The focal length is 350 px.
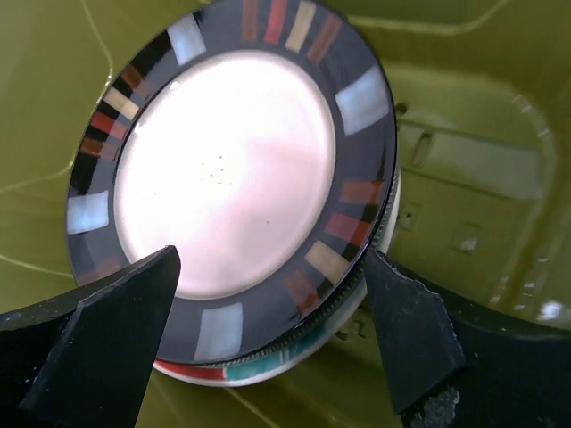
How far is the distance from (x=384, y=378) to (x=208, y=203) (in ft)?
0.51

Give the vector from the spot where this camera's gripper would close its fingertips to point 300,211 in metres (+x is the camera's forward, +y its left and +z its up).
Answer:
(0.034, -0.014, 0.021)

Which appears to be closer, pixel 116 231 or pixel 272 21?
pixel 272 21

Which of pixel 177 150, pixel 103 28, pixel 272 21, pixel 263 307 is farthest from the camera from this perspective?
pixel 103 28

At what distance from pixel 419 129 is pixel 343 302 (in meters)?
0.14

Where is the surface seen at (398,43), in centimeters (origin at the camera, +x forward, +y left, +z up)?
(22.1, -7.2, 11.3)

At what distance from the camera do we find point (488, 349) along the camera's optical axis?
0.06m

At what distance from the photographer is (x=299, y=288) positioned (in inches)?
6.53

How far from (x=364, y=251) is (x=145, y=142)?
173mm

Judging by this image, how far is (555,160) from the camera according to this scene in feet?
0.63

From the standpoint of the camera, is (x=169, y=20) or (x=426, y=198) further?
(x=169, y=20)

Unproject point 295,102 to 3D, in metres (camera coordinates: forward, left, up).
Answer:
(0.199, -0.006, 0.067)

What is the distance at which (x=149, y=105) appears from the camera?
0.25 metres

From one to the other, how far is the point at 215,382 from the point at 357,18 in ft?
0.76

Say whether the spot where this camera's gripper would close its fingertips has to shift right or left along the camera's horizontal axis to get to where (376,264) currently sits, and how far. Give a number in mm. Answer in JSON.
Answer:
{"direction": "right", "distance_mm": 41}

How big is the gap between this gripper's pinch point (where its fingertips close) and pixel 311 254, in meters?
0.03

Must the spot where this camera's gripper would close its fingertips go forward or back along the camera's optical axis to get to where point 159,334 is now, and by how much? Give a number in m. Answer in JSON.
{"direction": "back", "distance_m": 0.021}

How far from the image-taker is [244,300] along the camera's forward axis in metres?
0.18

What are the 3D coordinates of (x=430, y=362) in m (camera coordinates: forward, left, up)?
(0.085, -0.035, -0.035)

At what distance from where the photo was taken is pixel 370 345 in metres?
0.23

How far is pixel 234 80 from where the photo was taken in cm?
22.2

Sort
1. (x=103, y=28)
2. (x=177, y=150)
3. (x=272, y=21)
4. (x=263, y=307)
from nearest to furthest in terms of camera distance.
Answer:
(x=263, y=307) < (x=272, y=21) < (x=177, y=150) < (x=103, y=28)

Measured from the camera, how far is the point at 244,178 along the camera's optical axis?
204 mm

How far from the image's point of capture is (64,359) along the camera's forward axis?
74 millimetres

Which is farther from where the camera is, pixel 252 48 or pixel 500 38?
pixel 252 48

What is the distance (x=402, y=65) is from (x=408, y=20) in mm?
40

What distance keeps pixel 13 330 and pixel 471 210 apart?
221 millimetres
